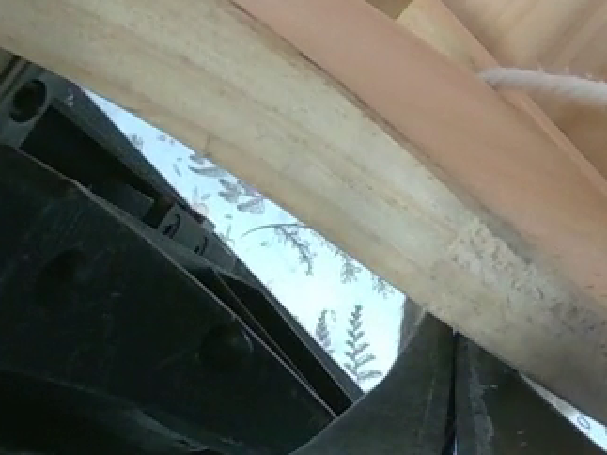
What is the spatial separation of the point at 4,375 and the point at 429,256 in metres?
0.05

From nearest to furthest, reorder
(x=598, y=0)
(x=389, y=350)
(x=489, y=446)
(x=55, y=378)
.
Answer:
1. (x=489, y=446)
2. (x=55, y=378)
3. (x=598, y=0)
4. (x=389, y=350)

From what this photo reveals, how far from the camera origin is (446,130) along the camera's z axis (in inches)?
4.37

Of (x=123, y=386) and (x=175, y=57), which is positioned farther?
(x=123, y=386)

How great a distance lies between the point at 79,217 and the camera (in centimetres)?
10.3

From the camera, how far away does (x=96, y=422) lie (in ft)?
0.40

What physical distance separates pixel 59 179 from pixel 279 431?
0.06 meters

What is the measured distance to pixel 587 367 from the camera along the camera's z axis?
0.10m

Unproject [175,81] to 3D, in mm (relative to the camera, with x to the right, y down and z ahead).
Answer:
(-13, -15, 88)

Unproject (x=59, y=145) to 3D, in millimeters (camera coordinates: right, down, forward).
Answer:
(-38, -13, 140)

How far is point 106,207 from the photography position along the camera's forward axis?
107 mm

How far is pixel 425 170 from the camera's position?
9.3cm

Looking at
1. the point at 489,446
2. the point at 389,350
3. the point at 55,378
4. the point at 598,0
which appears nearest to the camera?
the point at 489,446

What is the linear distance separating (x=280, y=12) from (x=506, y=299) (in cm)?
4.4

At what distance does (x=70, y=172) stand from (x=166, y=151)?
0.33 m

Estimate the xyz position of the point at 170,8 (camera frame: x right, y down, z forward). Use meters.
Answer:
(-0.013, -0.022, 0.085)

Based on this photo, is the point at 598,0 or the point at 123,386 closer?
the point at 123,386

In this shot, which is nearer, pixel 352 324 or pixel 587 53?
pixel 587 53

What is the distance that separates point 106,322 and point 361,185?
1.59 inches

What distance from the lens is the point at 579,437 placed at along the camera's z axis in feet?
0.27

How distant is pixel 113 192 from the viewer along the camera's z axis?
151 mm

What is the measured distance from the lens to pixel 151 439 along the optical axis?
12.7 cm
